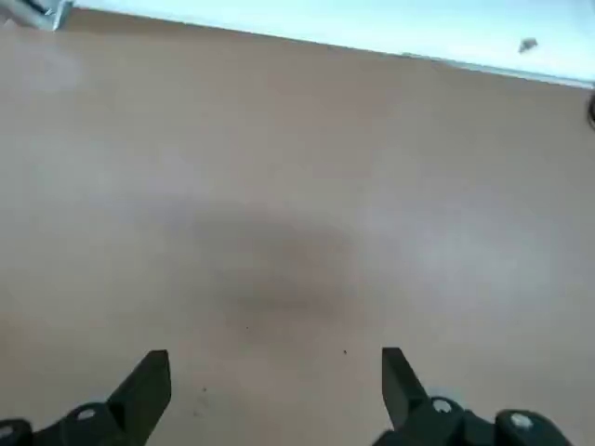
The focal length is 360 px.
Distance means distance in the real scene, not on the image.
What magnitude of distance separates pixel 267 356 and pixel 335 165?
0.682ft

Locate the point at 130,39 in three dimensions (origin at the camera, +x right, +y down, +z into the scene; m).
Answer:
(-0.200, -0.220, 0.424)

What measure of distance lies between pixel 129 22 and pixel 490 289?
0.495 metres

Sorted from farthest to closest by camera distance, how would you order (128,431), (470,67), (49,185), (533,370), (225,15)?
1. (49,185)
2. (225,15)
3. (470,67)
4. (533,370)
5. (128,431)

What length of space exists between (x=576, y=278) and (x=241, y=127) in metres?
0.355

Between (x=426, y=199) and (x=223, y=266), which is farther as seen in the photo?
(x=223, y=266)

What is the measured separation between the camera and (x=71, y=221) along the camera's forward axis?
0.423 m

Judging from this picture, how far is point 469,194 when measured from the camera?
34.3 cm

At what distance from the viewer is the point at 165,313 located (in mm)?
394

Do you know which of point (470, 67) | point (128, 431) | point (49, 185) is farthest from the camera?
point (49, 185)

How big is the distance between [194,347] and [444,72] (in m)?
0.384

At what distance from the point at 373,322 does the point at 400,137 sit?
18.6 centimetres

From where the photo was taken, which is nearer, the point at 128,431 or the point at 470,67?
the point at 128,431

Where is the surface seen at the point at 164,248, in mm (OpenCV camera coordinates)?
(-149, 27, 399)

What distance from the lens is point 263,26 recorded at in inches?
15.61

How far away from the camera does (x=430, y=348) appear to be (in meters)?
0.341

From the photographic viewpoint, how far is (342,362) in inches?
14.00

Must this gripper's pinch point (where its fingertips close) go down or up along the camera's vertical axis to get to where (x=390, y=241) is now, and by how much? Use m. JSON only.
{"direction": "up", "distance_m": 0.038}

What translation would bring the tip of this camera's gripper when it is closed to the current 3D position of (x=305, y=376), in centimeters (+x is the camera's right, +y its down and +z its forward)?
(1.5, 9.9, 20.6)

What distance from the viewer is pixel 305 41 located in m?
0.384

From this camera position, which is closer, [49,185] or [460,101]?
[460,101]

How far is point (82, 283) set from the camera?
41.6 cm

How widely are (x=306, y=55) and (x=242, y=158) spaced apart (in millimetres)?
130

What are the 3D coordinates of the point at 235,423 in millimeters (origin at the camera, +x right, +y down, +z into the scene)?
(-66, 207, 372)

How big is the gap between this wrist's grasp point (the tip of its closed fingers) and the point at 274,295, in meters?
0.218

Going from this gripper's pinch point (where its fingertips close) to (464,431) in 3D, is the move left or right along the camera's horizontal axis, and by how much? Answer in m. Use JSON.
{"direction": "right", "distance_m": 0.050}

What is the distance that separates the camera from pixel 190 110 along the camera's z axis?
40.4 centimetres
